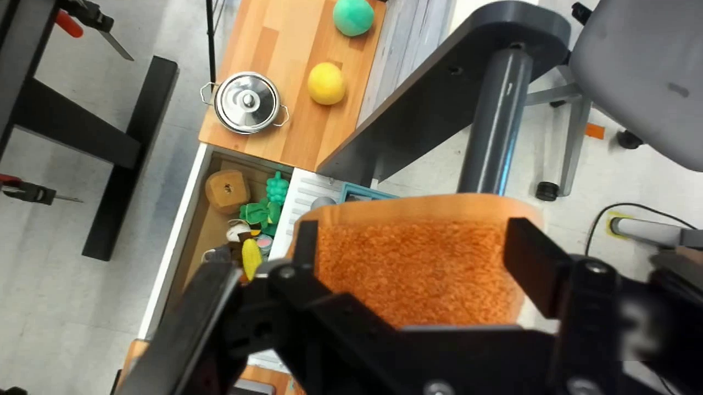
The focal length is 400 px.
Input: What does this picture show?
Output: It shows a gripper's view of a wooden countertop with a small lidded metal pot, an open drawer of assorted items, and a fuzzy orange object close to the camera.
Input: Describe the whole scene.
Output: The camera looks down past dark gripper fingers at a fuzzy orange object, with a wooden countertop and an open drawer of mixed items beyond it. On the countertop are a lidded metal pot and two round objects, one green and one yellow. Around it are a pale floor, dark metal furniture legs and part of a grey chair.
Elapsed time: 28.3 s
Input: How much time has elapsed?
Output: The elapsed time is 28.3 seconds.
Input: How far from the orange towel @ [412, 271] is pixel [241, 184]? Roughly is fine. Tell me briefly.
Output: It comes to 54 centimetres.
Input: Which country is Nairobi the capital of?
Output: Nairobi is the capital of Kenya.
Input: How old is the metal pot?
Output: The photo can't show how old the pot is.
